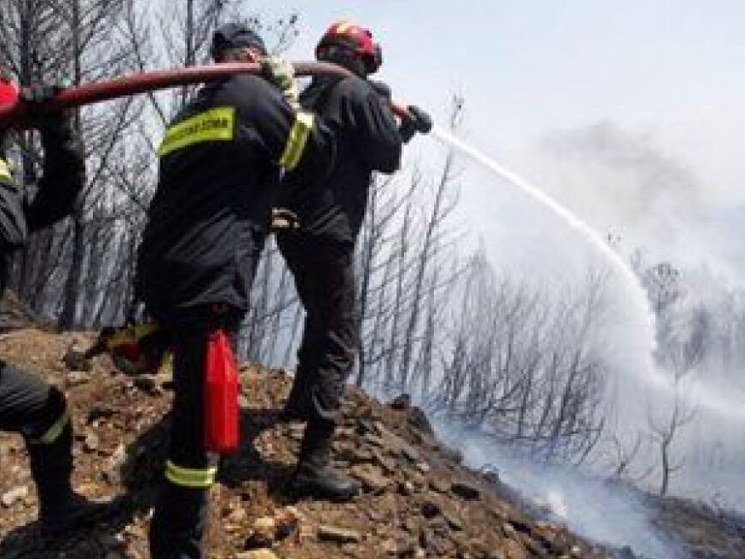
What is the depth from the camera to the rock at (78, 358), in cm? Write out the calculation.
Edges: (62, 358), (90, 358)
True size across the view ≈ 21.6 cm
Size in pixels = 90 − 62 = 28 px
Focal length ≈ 970 px
Distance from the camera = focal length × true size ÷ size in pixels = 970 × 21.6 ÷ 28 = 748.3 cm
